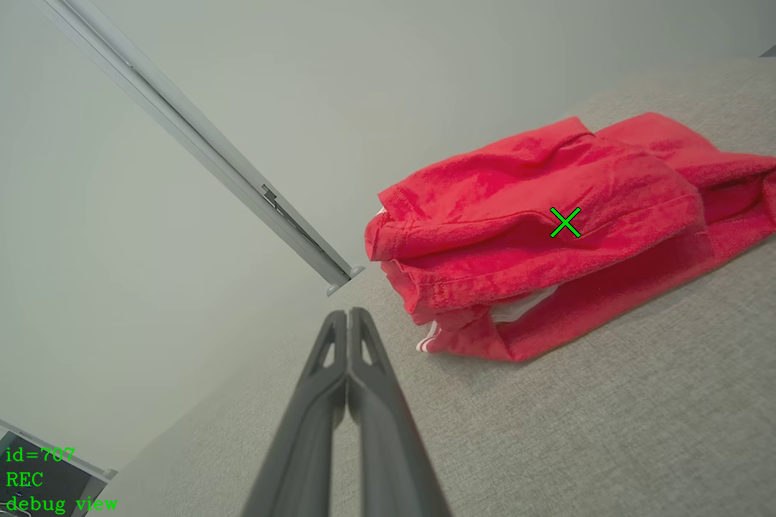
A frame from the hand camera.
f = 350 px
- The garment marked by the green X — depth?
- about 0.170 m
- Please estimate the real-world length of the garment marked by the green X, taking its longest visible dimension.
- about 0.181 m
